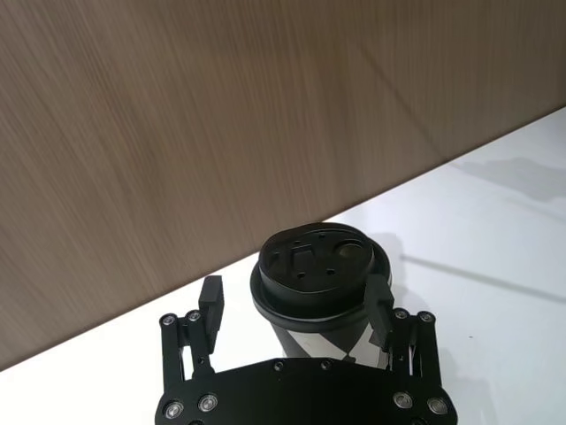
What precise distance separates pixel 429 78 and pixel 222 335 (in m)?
0.38

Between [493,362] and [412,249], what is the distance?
0.15 m

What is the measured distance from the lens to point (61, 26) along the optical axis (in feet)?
0.84

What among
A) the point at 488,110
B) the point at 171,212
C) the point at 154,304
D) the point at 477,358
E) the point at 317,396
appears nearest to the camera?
the point at 317,396

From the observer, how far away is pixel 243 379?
0.10 m

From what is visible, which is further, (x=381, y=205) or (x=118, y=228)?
(x=381, y=205)

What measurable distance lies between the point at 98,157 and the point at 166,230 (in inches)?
3.79

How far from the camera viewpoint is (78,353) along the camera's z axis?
1.161ft

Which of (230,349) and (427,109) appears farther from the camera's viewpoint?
(427,109)

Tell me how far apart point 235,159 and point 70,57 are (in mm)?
161

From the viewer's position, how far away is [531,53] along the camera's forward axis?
1.617 feet

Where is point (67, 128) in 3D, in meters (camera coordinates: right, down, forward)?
(-0.178, -0.072, 0.285)

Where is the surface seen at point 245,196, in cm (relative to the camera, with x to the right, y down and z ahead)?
(-4.1, -2.2, 37.9)

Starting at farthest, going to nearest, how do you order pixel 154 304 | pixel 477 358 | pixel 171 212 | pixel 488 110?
pixel 488 110 → pixel 154 304 → pixel 171 212 → pixel 477 358

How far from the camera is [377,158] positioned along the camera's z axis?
0.44 m

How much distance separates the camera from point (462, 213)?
41.3 centimetres

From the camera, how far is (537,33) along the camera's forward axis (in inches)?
18.99

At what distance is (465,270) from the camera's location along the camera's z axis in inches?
13.49

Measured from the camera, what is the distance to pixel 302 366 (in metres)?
0.11

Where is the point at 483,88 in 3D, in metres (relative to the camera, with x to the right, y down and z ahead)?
(0.274, -0.176, 0.474)

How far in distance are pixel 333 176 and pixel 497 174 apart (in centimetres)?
23.2

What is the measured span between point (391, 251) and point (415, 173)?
0.15 m

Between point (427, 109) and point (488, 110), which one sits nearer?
point (427, 109)
